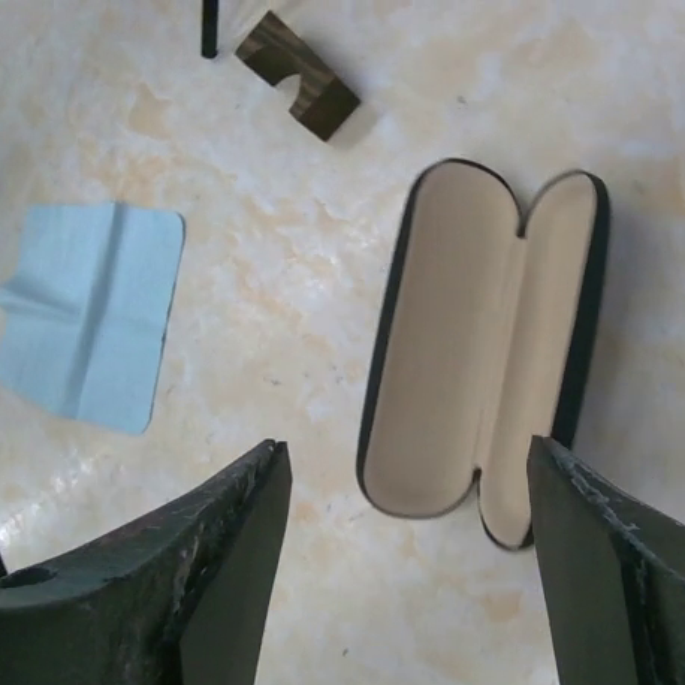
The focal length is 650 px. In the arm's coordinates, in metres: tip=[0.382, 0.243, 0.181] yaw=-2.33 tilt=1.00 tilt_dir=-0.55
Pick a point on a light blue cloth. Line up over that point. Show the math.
Light blue cloth: at (87, 292)
Going straight down, the gripper lands at: (516, 440)
Gap right in the picture ≈ -0.268 m
Gap up in the picture ≈ 0.089 m
Picture right, in the arm's axes = (cos(yaw), sin(yaw)) = (cos(-2.33), sin(-2.33)) = (-0.688, -0.725)
Picture up, in the arm's axes = (-sin(yaw), cos(yaw)) = (0.725, -0.688)
Move = gap right × picture right + gap up × picture up = -0.268 × (-0.688, -0.725) + 0.089 × (0.725, -0.688) = (0.249, 0.133) m
New position = tip + move = (0.382, 0.243) + (0.249, 0.133) = (0.631, 0.376) m
Distance to move = √(0.249² + 0.133²) = 0.282 m
Lined up before moving (within 0.02 m)? 0.282 ≥ 0.02, so no
